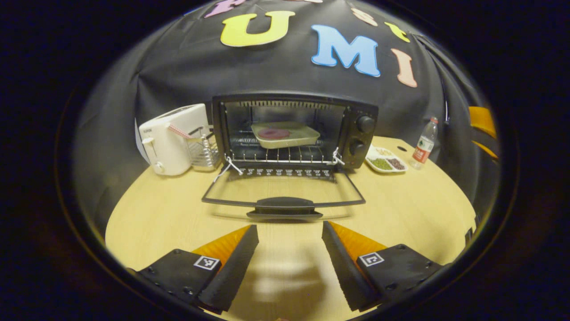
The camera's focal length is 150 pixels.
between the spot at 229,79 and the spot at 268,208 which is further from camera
The spot at 229,79.
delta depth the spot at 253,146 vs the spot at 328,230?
9.8 inches.
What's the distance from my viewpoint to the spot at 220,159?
14.8 inches.
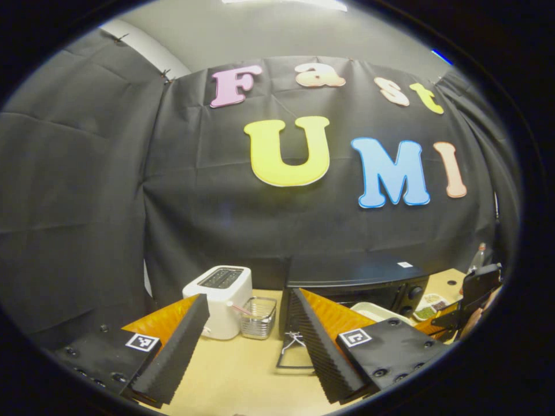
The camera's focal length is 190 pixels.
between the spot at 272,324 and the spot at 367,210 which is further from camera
The spot at 367,210.
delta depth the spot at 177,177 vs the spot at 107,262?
10.5 inches.
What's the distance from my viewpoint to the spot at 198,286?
14.6 inches.
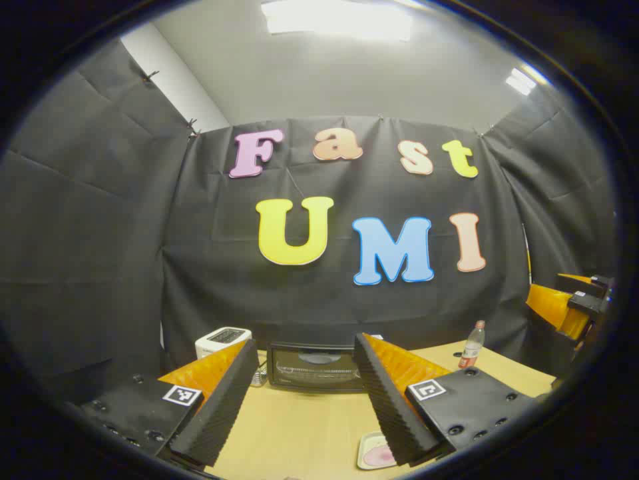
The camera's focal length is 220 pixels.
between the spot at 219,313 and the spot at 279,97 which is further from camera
The spot at 279,97.
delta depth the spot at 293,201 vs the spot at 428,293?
6.0 inches.
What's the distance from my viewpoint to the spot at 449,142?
40.9 inches.
